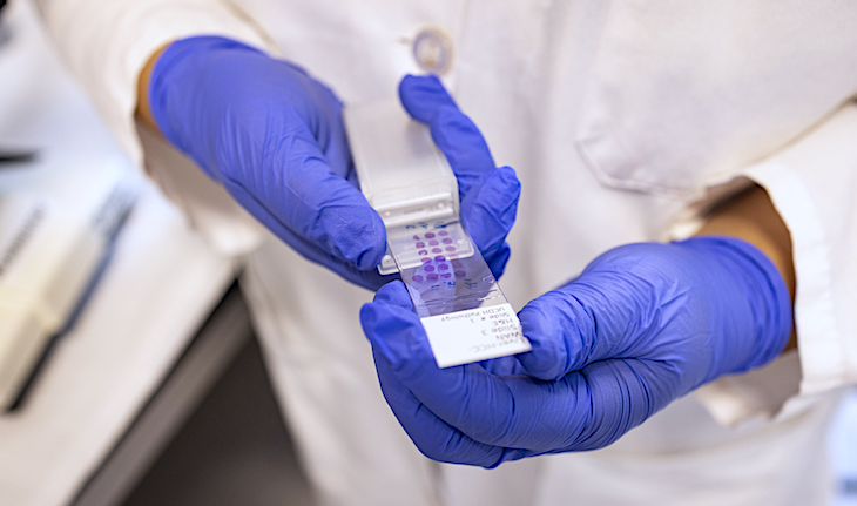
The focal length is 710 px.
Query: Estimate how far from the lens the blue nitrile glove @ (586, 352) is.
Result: approximately 8 inches
